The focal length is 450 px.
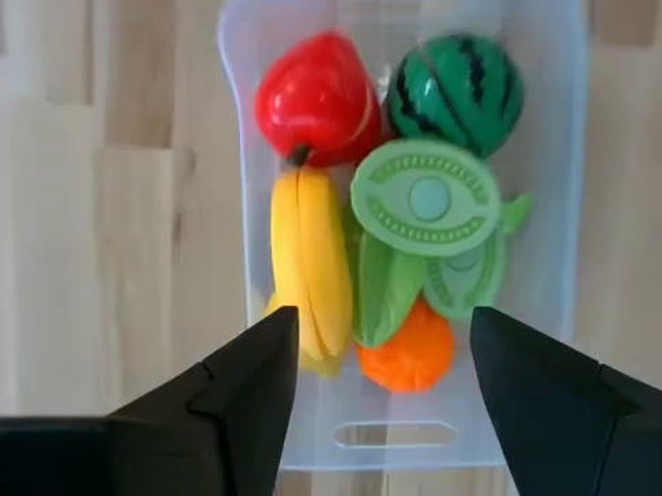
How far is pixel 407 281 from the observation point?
0.203m

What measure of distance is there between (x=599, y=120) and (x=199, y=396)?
267mm

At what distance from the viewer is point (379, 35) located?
0.802 ft

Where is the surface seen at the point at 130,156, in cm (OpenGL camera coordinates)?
(-11.3, 5.2, -25.8)

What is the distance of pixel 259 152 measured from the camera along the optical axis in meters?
0.256

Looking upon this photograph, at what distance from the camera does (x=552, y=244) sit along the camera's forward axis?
255 mm

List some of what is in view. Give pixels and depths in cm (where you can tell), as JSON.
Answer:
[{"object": "clear tupperware", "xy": [550, 207]}, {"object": "striped watermelon", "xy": [457, 88], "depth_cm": 18.9}, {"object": "orange", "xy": [406, 357], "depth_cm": 22.4}, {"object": "yellow banana", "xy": [311, 262], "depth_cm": 19.5}, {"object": "red pepper", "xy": [316, 97], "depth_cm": 19.8}]

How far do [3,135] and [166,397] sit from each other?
0.267 m

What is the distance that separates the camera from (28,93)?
25.5cm

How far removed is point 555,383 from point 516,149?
20.7 centimetres

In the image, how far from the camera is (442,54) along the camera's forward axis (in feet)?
0.623

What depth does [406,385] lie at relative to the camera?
0.230 meters

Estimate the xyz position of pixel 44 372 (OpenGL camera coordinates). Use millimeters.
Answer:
(-174, -76, -279)

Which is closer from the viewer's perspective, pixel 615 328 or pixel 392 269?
pixel 392 269

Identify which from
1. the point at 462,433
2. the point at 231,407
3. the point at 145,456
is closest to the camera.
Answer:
the point at 145,456

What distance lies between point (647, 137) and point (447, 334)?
0.535 ft

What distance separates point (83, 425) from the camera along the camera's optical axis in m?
0.036

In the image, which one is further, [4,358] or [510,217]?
[4,358]
